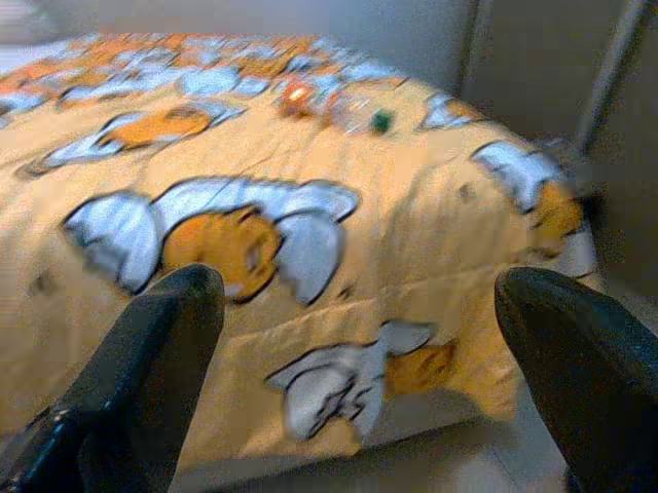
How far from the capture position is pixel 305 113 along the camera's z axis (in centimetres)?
65.5

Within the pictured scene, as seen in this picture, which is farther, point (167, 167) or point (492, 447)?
point (492, 447)

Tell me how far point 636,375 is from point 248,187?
18.61 inches

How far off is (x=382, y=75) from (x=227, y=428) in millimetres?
773

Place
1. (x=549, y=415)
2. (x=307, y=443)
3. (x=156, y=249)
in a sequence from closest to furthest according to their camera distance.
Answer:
1. (x=549, y=415)
2. (x=156, y=249)
3. (x=307, y=443)

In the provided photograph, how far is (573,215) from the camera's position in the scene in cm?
65.7

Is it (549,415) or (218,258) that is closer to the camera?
(549,415)

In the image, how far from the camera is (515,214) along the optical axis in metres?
0.583

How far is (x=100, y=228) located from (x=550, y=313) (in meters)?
0.476

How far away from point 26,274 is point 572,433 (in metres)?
0.508

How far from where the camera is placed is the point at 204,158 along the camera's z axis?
1.760ft

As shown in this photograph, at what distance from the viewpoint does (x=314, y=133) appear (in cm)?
61.2

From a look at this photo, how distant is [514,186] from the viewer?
1.921ft

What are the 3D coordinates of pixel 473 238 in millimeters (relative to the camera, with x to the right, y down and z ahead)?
(199, -6, 577)

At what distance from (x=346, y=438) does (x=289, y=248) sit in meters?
0.290

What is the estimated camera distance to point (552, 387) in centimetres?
8.3

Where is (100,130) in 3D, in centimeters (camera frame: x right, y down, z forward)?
(-31.1, -15.3, 57.2)

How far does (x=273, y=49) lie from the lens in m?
1.222

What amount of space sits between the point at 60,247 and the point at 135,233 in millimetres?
75

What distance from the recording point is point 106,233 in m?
0.457

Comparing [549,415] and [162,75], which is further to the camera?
[162,75]

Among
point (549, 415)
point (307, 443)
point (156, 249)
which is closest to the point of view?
point (549, 415)

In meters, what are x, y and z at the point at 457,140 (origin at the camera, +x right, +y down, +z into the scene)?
(0.192, -0.154, 0.627)
